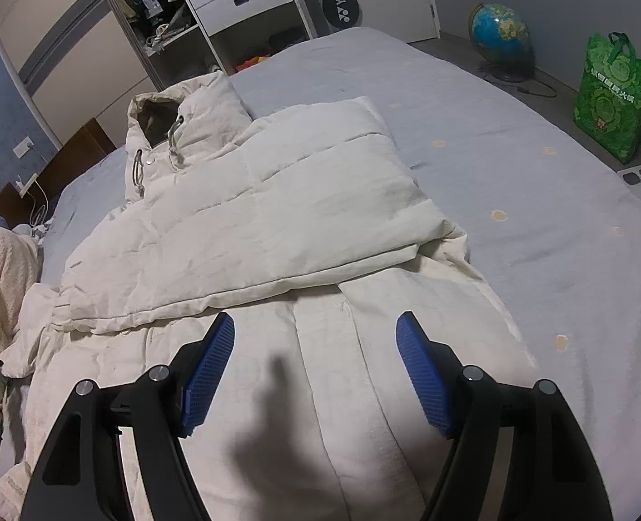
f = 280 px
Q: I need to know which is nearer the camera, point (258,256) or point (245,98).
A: point (258,256)
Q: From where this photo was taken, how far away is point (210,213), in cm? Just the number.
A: 22.8
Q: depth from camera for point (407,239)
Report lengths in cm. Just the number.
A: 16.5
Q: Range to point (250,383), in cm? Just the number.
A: 14.7
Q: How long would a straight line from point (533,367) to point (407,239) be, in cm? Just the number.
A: 10.5
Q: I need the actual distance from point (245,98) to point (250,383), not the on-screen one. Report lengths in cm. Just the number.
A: 63.6
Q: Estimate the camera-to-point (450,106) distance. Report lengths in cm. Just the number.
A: 29.4
